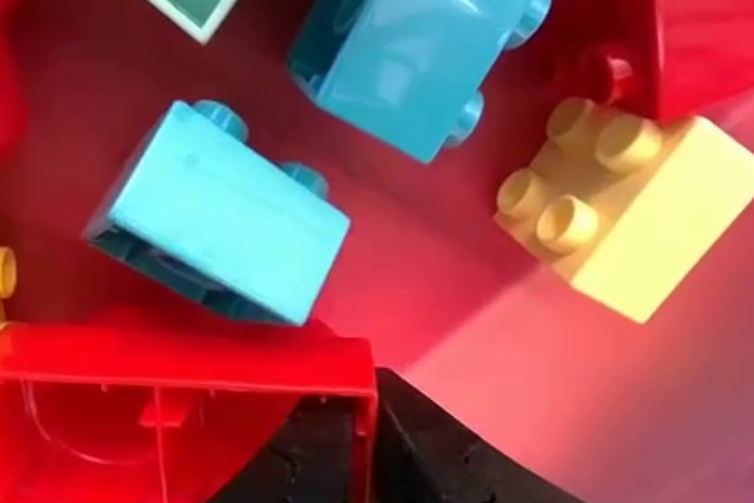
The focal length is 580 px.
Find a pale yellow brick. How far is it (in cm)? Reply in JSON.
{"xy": [635, 198], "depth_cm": 9.1}
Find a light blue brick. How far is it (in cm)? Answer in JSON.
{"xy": [219, 212], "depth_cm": 8.0}
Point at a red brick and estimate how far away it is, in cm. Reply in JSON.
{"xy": [155, 422], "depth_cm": 8.7}
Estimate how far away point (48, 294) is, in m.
0.116
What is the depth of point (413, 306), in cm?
13.2
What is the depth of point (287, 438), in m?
0.076
